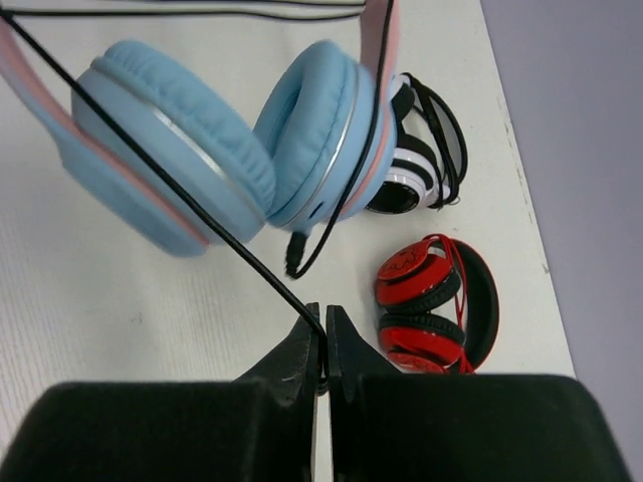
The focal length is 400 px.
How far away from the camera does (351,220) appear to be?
451mm

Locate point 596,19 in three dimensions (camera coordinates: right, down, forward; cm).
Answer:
(34.4, -28.6, 49.9)

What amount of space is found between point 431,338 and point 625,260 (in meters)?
0.339

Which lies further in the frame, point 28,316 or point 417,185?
point 417,185

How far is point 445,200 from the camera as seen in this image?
45.7 cm

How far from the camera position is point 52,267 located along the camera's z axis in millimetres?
310

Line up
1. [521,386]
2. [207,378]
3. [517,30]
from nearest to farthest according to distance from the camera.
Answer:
[521,386] < [207,378] < [517,30]

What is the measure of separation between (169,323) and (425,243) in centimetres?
27.0

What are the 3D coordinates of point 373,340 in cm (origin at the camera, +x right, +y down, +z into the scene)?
(5.2, 10.9, 44.3)

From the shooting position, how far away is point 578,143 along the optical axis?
21.48 inches

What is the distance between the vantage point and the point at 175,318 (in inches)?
13.74

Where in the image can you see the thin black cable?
[182, 192]

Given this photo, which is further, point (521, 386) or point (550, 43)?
point (550, 43)

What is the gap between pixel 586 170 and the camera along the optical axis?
1.786ft

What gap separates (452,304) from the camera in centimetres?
45.5

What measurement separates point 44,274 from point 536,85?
0.652m

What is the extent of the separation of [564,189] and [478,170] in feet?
0.435

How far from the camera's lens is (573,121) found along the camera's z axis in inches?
21.51
